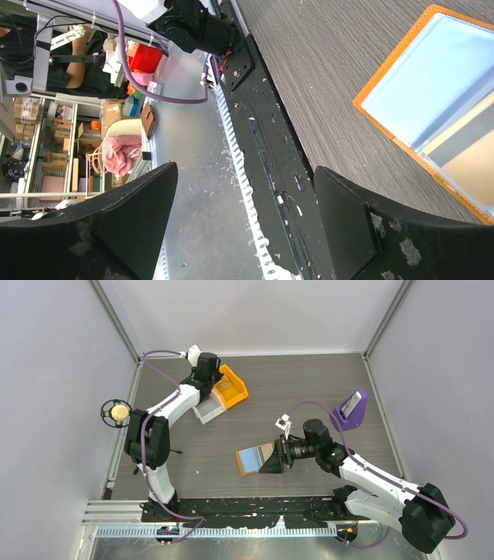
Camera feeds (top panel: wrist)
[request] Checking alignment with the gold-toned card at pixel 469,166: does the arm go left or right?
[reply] right
